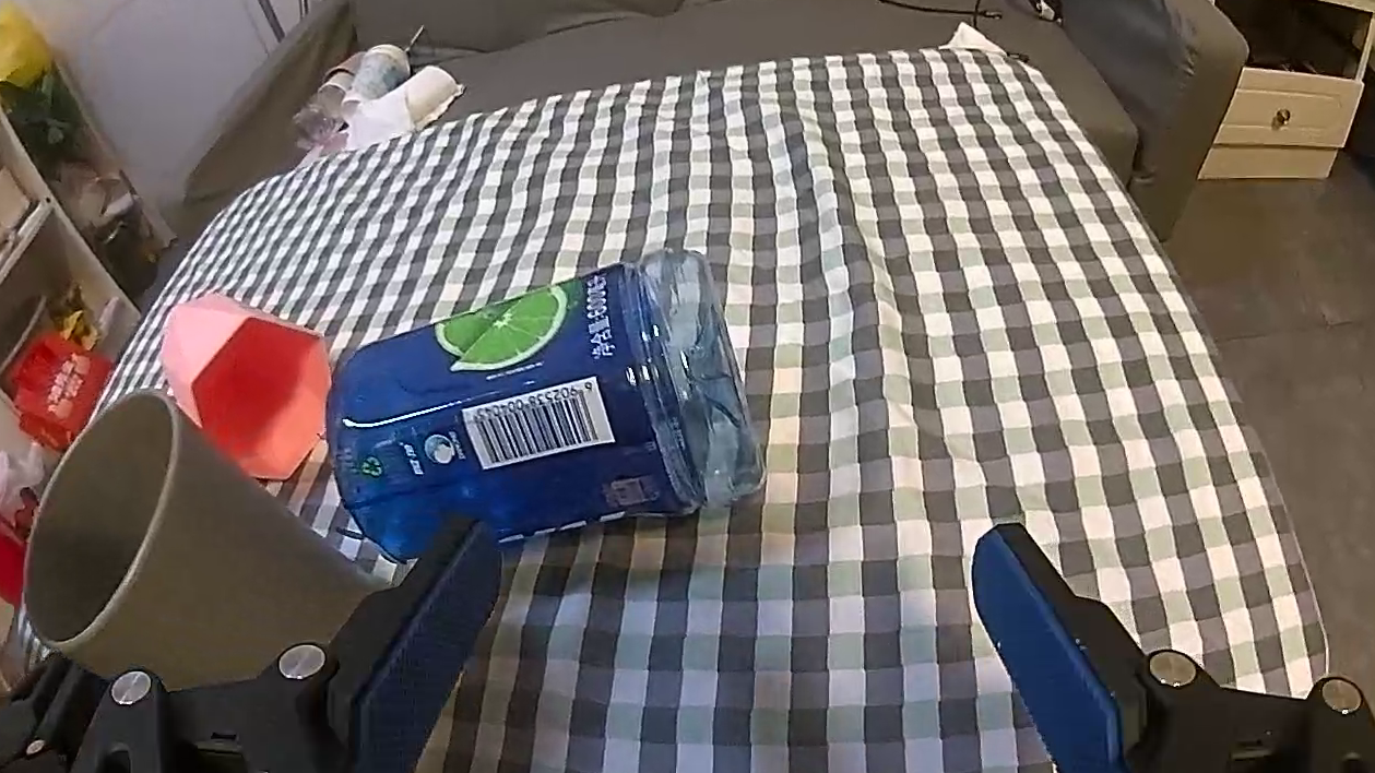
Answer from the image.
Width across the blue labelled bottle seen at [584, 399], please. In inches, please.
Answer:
~2.3 in
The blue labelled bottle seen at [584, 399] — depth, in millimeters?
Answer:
~149 mm
